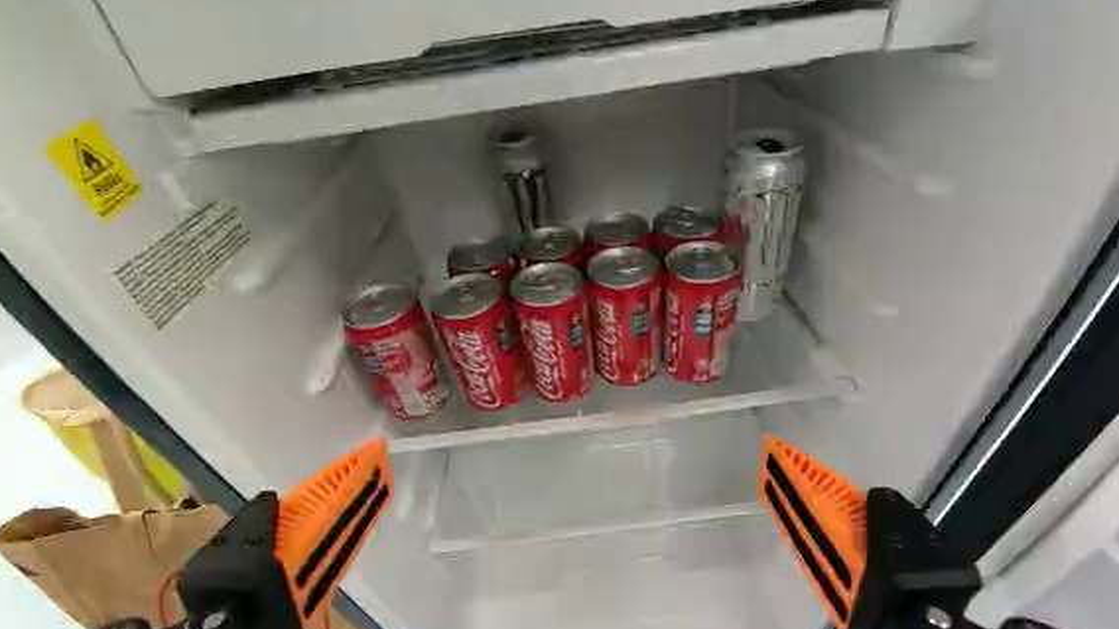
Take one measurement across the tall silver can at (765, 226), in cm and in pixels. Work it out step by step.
Real size ~ 15.6 cm
Edges: (765, 129), (765, 316)
Size in the image = 316 - 129 = 187 px
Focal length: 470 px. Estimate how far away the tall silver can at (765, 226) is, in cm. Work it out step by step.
Distance from the camera = focal length * real size / size in the image = 470 * 15.6 / 187 = 39.2 cm
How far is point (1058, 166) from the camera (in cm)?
19.3
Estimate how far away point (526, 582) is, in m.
0.63
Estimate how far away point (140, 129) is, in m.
0.21
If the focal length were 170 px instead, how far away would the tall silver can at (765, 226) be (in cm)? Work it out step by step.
Distance from the camera = focal length * real size / size in the image = 170 * 15.6 / 187 = 14.2 cm
